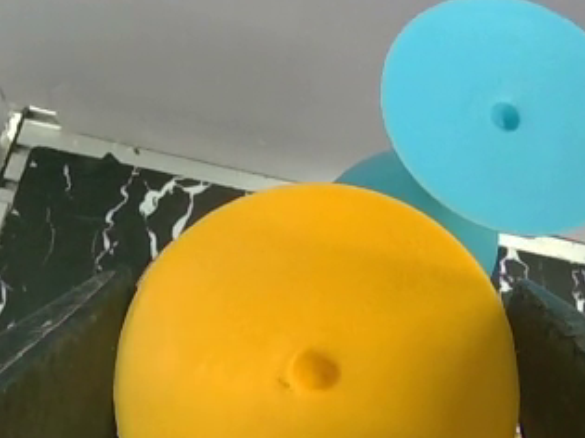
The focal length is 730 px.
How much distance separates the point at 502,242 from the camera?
0.577m

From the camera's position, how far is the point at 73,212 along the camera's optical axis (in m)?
0.529

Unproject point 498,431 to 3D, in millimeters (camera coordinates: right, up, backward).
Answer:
(37, -38, -129)

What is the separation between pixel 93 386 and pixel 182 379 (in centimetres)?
1.6

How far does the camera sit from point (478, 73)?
202mm

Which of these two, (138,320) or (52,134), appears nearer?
(138,320)

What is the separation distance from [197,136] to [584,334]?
458mm

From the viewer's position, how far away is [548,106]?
0.199 metres

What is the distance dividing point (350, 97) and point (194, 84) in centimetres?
10.5

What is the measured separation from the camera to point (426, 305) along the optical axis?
0.138 m

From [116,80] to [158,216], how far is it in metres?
0.103

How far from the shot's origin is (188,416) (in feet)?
0.431

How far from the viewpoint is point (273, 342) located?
5.38 inches

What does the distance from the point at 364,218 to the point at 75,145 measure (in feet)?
1.468

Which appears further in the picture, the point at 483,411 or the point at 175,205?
the point at 175,205

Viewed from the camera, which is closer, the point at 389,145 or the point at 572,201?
the point at 572,201

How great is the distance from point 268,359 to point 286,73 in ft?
1.149

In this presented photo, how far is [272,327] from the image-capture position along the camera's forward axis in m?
0.137

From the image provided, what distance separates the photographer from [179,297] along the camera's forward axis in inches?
5.48

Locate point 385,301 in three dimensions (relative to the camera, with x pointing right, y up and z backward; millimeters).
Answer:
(18, -16, -138)

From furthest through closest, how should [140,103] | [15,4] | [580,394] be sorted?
1. [140,103]
2. [15,4]
3. [580,394]

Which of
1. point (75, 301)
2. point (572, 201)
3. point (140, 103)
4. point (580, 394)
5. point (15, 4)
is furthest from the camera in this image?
point (140, 103)

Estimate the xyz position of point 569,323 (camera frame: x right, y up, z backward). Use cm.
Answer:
(4.4, -1.7, -11.3)
